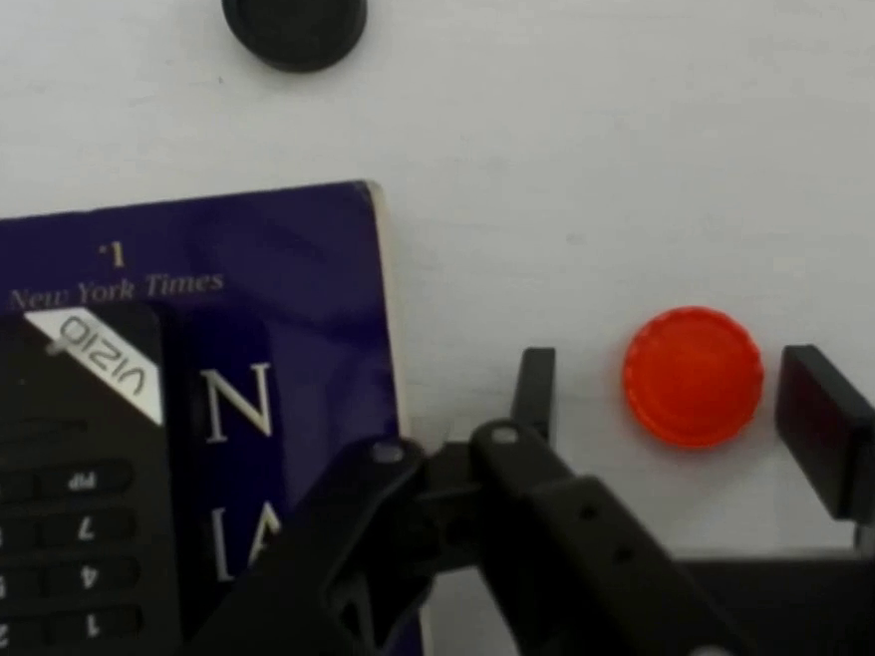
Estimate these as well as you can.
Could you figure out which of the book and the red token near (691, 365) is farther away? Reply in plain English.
The red token lies farther out.

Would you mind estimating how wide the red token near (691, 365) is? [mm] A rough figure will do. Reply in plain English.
Something like 32 millimetres.

